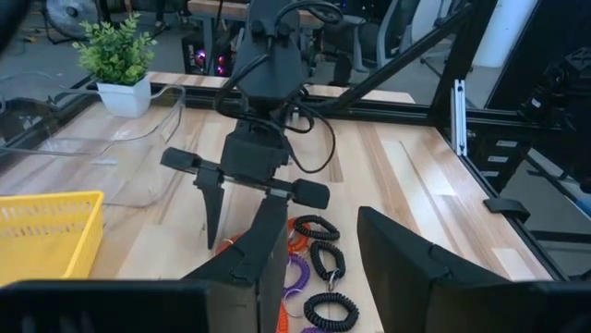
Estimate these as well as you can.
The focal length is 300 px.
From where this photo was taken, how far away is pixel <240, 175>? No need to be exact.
Looks like 29 cm.

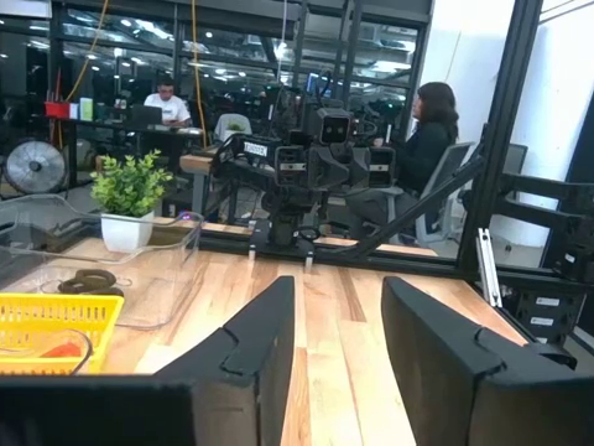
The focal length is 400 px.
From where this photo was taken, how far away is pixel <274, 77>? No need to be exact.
Looks like 364 cm.

